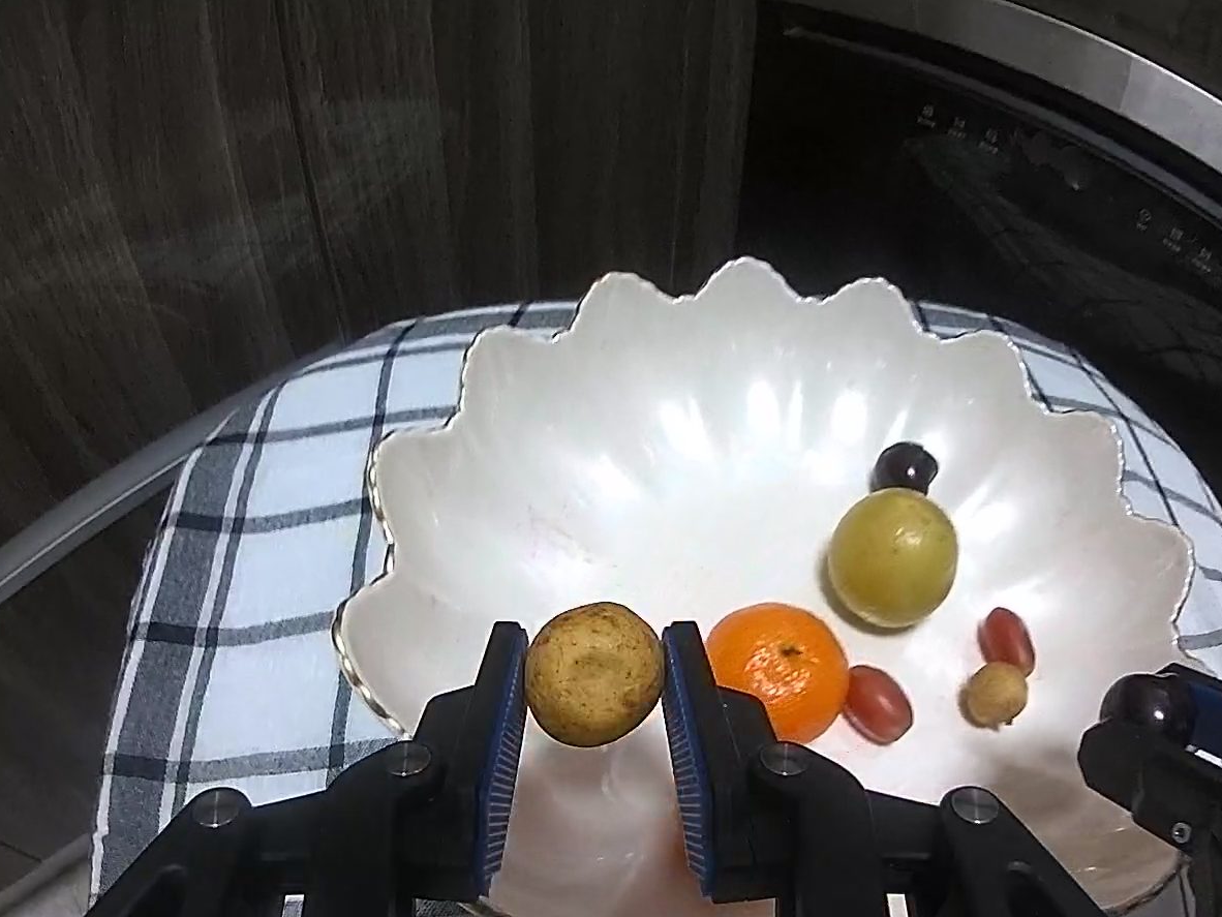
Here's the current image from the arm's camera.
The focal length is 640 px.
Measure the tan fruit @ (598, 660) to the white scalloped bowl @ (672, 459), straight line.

16.5 cm

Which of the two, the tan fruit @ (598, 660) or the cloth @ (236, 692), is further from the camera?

the cloth

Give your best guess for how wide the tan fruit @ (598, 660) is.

2.4 cm

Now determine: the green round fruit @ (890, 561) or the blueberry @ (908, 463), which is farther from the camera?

the blueberry

